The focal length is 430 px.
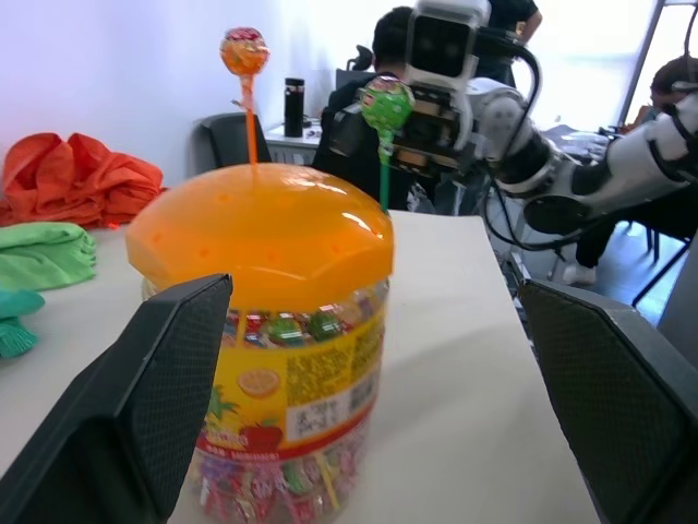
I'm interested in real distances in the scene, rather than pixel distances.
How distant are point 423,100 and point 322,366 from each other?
0.656 feet

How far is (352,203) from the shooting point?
8.55 inches

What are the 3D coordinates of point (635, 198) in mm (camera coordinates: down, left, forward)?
(-63, -275, 402)

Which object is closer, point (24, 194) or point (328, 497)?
point (328, 497)

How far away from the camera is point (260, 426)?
20.7 centimetres

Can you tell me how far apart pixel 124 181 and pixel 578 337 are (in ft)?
2.664

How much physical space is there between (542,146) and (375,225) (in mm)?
277

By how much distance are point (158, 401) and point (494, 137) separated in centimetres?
38.4

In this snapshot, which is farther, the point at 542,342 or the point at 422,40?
the point at 422,40

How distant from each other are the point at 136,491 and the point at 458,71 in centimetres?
29.6

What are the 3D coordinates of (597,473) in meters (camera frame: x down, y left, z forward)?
(0.035, -0.043, 0.072)

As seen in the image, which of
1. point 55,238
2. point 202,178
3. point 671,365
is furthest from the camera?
point 55,238

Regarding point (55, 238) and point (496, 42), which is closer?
point (496, 42)

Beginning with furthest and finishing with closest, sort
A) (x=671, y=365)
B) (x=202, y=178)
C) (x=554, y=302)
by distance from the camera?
1. (x=202, y=178)
2. (x=554, y=302)
3. (x=671, y=365)

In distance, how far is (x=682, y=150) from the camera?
36.0cm

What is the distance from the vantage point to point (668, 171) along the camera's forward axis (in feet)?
1.223

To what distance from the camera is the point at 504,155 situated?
39.9cm

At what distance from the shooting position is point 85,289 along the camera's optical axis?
0.569m

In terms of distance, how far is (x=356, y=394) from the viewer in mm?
227

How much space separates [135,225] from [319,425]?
129 millimetres

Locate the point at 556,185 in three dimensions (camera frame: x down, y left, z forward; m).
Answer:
(-0.080, -0.214, 0.432)

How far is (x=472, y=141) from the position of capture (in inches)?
13.30

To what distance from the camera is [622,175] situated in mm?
400
